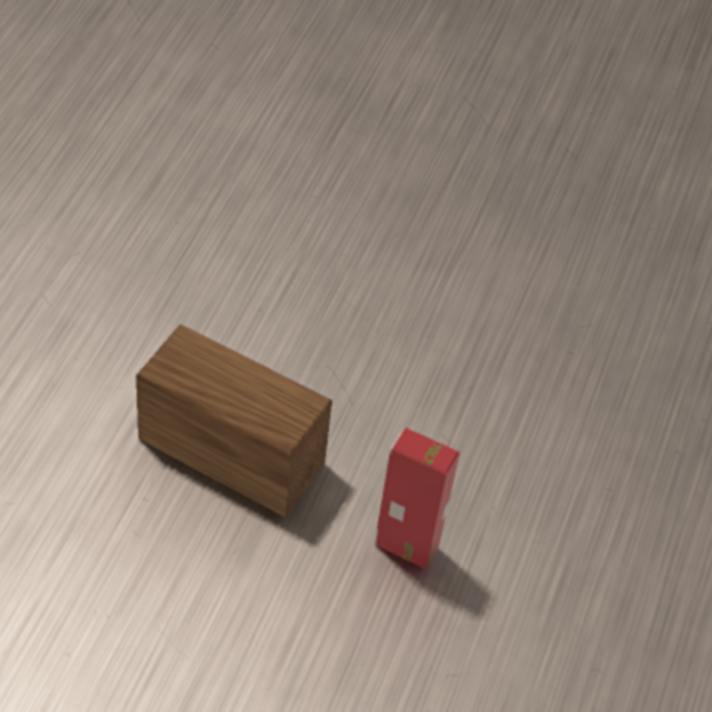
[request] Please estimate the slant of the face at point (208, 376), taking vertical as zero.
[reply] 90 degrees
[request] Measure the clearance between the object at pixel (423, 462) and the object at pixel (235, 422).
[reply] 3 cm
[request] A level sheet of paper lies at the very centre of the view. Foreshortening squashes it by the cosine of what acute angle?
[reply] 39 degrees
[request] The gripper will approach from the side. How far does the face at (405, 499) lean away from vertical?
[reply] 0 degrees
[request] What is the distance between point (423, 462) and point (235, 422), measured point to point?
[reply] 8 cm
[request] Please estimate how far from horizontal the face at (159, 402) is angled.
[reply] 90 degrees
